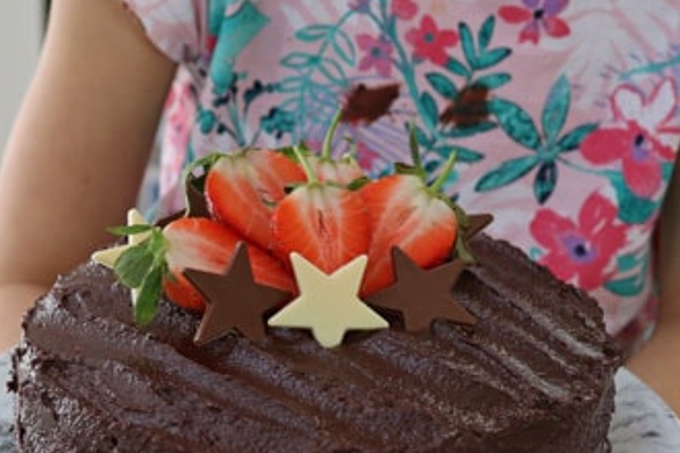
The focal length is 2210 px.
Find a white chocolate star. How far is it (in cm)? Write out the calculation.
Position in the image: (328, 301)
Edges: (273, 316), (386, 320)
Apparent size = √((386 - 273)² + (320 - 316)²) = 113 px
Actual size ≈ 4.3 cm
Distance from the camera = focal length · actual size / apparent size = 2210 · 4.3 / 113 = 84.1 cm
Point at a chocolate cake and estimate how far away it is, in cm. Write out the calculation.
Position in the image: (318, 441)
Edges: (17, 449), (606, 433)
Apparent size = √((606 - 17)² + (449 - 433)²) = 589 px
Actual size ≈ 22.4 cm
Distance from the camera = focal length · actual size / apparent size = 2210 · 22.4 / 589 = 84.0 cm
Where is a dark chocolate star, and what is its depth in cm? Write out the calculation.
Position in the image: (233, 299)
Edges: (207, 342), (250, 254)
Apparent size = √((250 - 207)² + (342 - 254)²) = 98 px
Actual size ≈ 3.7 cm
Distance from the camera = focal length · actual size / apparent size = 2210 · 3.7 / 98 = 83.4 cm
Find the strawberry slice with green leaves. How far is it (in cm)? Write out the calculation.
Position in the image: (184, 254)
Edges: (116, 268), (279, 260)
Apparent size = √((279 - 116)² + (268 - 260)²) = 163 px
Actual size ≈ 6.4 cm
Distance from the camera = focal length · actual size / apparent size = 2210 · 6.4 / 163 = 86.8 cm
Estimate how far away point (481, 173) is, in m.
1.235
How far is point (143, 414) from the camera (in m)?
0.831
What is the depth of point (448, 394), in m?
0.840
